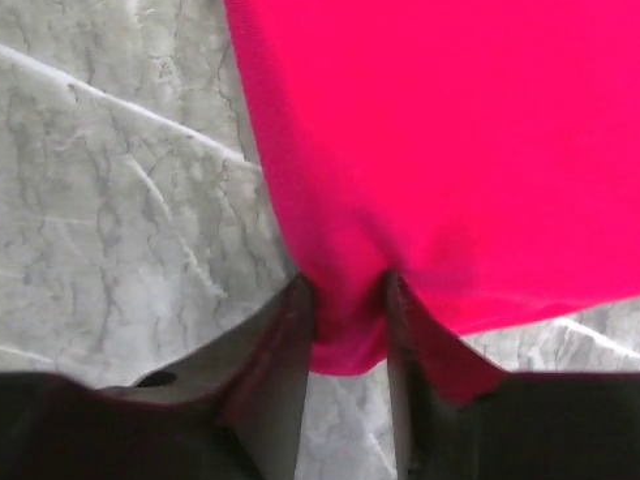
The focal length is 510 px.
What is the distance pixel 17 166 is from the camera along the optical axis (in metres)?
0.129

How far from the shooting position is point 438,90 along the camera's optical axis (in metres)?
0.131

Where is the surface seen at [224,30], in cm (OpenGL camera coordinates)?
(-2.3, 5.0, -12.3)

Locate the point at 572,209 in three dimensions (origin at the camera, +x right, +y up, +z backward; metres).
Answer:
(0.077, 0.009, -0.149)

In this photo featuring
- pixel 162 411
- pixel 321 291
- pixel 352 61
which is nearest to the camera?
pixel 162 411

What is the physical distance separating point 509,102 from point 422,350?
8.0 centimetres

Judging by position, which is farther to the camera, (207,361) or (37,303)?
(37,303)

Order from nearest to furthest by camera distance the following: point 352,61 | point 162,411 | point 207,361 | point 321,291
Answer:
point 162,411 < point 207,361 < point 352,61 < point 321,291

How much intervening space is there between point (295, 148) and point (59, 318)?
0.261ft

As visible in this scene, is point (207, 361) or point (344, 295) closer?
point (207, 361)

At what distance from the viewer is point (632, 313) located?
18.0 cm

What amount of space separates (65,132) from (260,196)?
0.160 ft

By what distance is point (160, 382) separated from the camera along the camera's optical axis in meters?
0.075

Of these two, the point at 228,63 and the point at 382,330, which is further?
the point at 382,330

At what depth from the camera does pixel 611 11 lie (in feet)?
0.416

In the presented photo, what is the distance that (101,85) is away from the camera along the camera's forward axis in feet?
0.408

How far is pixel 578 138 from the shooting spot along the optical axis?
0.461 feet

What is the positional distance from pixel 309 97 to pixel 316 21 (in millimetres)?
18

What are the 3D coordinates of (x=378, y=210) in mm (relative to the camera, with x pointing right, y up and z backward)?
(16, 8, -141)

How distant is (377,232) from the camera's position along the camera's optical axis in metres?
0.144

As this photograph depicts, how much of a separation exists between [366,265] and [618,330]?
107 mm

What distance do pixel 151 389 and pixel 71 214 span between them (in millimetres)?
81

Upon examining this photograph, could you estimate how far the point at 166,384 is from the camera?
7.4 cm
